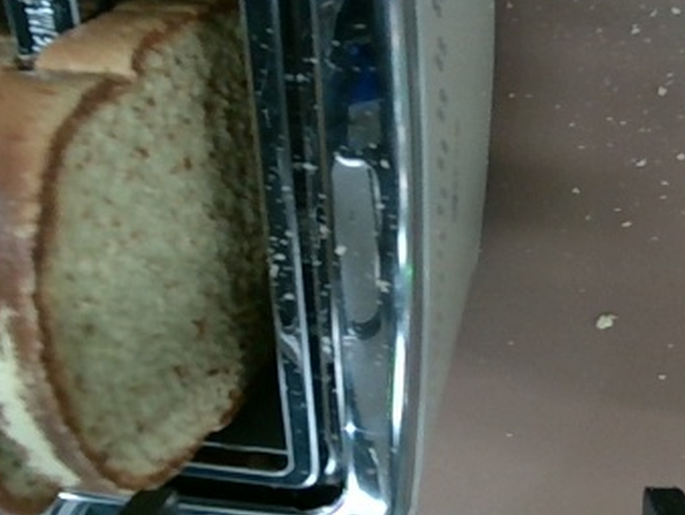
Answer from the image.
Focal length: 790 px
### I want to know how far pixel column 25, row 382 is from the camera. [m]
0.152 m

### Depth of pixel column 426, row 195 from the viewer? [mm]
180 mm

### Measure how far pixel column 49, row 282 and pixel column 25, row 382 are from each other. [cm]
1.9 cm

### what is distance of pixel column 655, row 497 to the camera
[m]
0.139 m

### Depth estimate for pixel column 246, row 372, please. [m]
0.225 m

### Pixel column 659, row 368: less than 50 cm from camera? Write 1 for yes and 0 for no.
1

